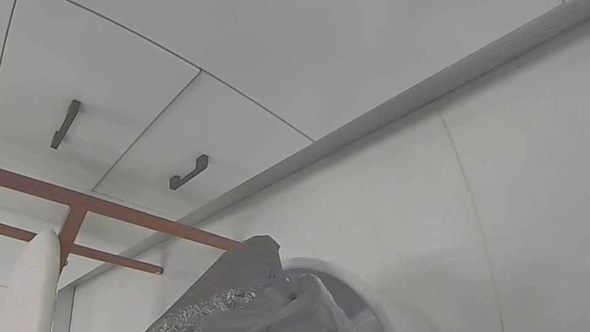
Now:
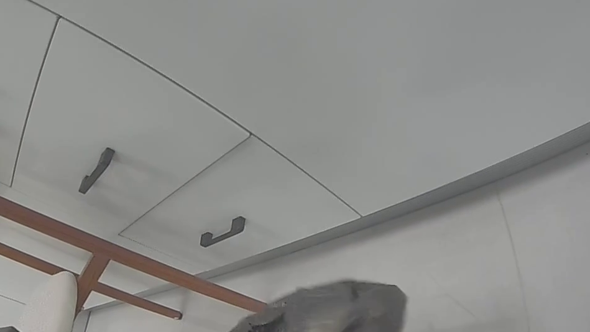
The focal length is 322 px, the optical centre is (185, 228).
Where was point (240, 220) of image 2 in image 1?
[204, 158]
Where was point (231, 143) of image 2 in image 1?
[185, 81]
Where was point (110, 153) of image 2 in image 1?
[76, 105]
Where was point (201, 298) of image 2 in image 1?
[179, 245]
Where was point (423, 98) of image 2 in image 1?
[349, 21]
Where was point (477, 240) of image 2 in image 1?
[424, 154]
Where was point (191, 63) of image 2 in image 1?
[141, 10]
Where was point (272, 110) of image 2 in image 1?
[217, 46]
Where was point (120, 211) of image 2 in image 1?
[91, 164]
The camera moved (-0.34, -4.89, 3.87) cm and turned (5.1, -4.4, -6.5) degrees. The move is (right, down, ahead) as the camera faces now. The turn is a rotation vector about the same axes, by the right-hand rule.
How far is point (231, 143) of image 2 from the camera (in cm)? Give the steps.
In image 1: (185, 81)
Lens distortion: too large to triangulate
Estimated depth ≈ 34.3 cm
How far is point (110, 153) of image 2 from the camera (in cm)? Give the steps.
In image 1: (76, 105)
Lens distortion: too large to triangulate
Estimated depth ≈ 38.3 cm
